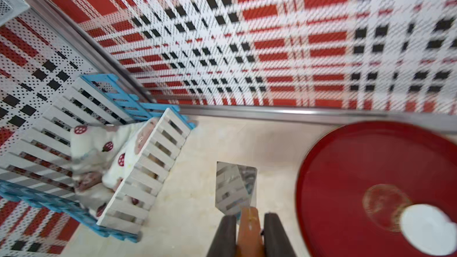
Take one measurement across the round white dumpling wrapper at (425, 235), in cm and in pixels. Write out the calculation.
True size ~ 6.7 cm
Edge pixels: (415, 247), (444, 213)
Size in pixels = sqrt((444 - 415)**2 + (247 - 213)**2) = 45 px
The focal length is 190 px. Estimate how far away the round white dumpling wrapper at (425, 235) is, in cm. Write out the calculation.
Distance = focal length * true size / size in pixels = 190 * 6.7 / 45 = 28.3 cm
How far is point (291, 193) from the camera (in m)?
0.389
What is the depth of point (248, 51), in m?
0.444
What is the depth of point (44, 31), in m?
0.489
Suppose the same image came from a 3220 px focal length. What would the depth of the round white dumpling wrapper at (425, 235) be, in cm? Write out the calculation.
Distance = focal length * true size / size in pixels = 3220 * 6.7 / 45 = 479.4 cm
